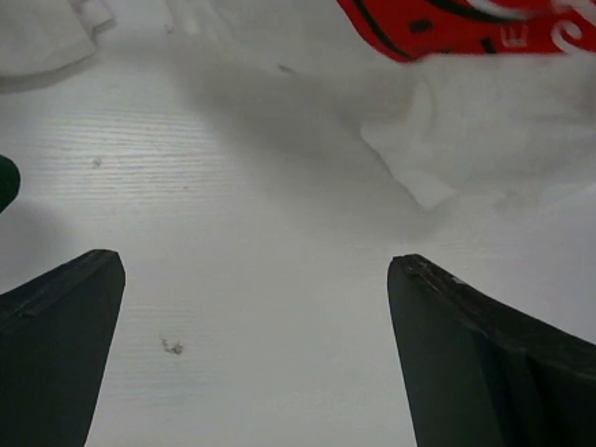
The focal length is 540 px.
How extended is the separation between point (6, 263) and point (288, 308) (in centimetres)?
22.5

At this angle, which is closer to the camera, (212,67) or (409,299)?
(409,299)

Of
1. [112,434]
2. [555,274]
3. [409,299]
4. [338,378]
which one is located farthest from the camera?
[555,274]

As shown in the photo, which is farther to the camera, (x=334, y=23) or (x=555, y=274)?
(x=555, y=274)

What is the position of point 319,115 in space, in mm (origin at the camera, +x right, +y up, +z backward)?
(19, 97, -473)

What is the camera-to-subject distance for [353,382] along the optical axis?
443 mm

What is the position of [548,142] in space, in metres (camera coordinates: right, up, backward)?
(0.159, 0.052, -0.342)

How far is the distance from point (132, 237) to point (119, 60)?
0.154 m

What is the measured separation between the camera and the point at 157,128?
0.442m

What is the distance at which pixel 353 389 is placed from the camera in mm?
442

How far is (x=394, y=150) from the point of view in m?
0.420

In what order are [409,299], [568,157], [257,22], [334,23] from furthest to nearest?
[568,157], [257,22], [334,23], [409,299]

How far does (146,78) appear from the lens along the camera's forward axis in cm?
44.7

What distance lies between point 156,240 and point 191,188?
52 millimetres

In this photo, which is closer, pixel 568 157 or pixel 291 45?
pixel 291 45

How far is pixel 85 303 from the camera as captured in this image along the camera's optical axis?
122mm

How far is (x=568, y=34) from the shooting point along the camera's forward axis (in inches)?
8.97

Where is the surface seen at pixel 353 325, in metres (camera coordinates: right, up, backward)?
(0.046, -0.084, -0.450)

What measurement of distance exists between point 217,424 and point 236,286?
10.7 centimetres

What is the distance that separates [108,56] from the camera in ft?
1.453

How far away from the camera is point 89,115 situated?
432 mm

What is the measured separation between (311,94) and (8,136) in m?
0.257

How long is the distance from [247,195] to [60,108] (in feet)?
0.562
